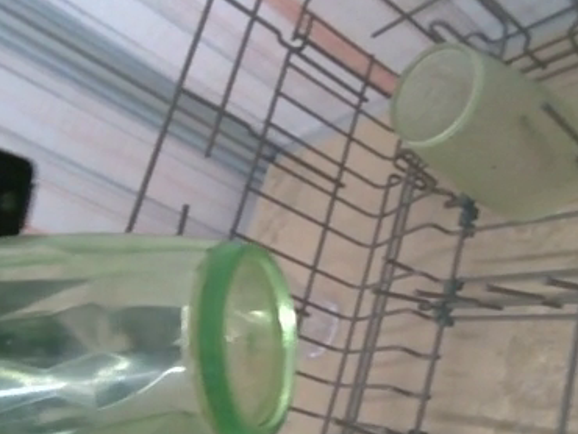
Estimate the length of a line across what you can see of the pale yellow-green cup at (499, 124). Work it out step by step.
Physical span: about 7.2 cm
Opposite edges: (467, 196), (523, 74)
Apparent span = sqrt((523 - 467)^2 + (196 - 74)^2) = 134 px
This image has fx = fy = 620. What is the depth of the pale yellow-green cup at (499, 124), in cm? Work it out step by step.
Depth = focal length * physical span / apparent span = 620 * 7.2 / 134 = 33.3 cm
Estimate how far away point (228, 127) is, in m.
0.895
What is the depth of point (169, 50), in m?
0.777
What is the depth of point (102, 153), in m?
0.834
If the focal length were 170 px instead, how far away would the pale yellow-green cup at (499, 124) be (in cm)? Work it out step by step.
Depth = focal length * physical span / apparent span = 170 * 7.2 / 134 = 9.1 cm
